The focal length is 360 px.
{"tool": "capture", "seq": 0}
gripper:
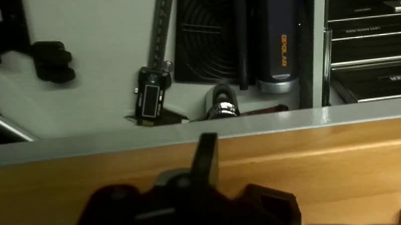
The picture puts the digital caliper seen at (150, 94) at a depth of 42.0 cm.
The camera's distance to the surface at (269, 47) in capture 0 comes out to 35.2 cm.
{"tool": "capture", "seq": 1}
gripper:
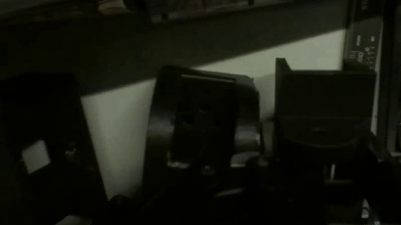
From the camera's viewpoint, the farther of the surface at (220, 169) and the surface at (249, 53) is the surface at (249, 53).
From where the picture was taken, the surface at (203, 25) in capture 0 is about 38.6 cm away.
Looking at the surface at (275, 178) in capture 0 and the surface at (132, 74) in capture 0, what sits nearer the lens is the surface at (275, 178) in capture 0.
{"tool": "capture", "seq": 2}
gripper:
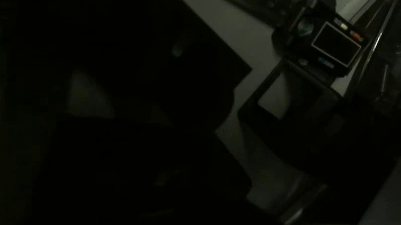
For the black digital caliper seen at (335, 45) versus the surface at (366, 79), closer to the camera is the black digital caliper seen at (335, 45).
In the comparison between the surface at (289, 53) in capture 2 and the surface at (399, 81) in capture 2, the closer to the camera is the surface at (289, 53) in capture 2.
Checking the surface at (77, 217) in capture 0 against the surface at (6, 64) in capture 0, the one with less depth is the surface at (77, 217) in capture 0.
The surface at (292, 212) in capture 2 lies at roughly 27.7 cm from the camera.
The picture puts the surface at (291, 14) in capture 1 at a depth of 16.8 cm.
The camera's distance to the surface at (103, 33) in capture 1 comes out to 17.3 cm.
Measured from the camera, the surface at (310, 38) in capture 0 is 34.5 cm away.
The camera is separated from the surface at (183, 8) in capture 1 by 15.6 cm.
